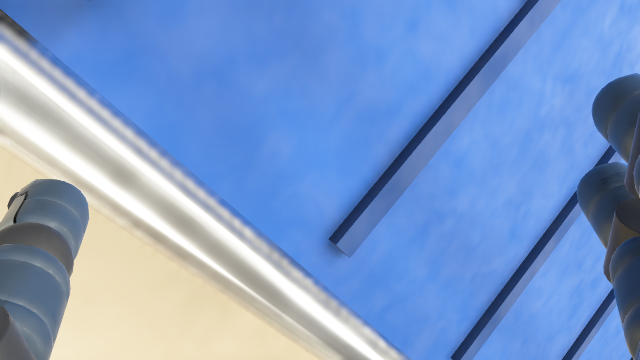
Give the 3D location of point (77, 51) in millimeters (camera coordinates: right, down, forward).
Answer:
(-137, -73, 283)

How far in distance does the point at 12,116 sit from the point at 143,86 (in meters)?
0.154

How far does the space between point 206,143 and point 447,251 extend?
1.026 ft

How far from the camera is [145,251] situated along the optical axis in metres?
1.276

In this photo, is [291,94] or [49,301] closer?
[49,301]

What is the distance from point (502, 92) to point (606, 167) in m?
0.411

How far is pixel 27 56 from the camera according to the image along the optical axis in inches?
6.32

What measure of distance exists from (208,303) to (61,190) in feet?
4.545

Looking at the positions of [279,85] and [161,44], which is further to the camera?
[279,85]

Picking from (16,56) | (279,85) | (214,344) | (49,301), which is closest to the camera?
(49,301)

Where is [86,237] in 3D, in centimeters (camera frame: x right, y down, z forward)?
(-55.0, 13.5, 118.1)

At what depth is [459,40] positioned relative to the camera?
451 mm

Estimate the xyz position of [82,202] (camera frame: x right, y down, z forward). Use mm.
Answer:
(-60, 6, 128)

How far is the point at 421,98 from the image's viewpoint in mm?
448

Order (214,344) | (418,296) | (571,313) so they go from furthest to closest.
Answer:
1. (214,344)
2. (571,313)
3. (418,296)

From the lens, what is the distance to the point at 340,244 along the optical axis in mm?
433

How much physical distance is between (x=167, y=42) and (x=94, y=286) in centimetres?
108.7

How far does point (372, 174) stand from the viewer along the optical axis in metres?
0.444

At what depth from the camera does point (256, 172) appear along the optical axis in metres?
0.376

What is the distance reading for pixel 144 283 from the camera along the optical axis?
1304 mm

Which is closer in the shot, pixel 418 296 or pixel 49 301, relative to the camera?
pixel 49 301

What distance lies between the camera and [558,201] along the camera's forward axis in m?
0.647

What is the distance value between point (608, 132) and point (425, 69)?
0.342 metres
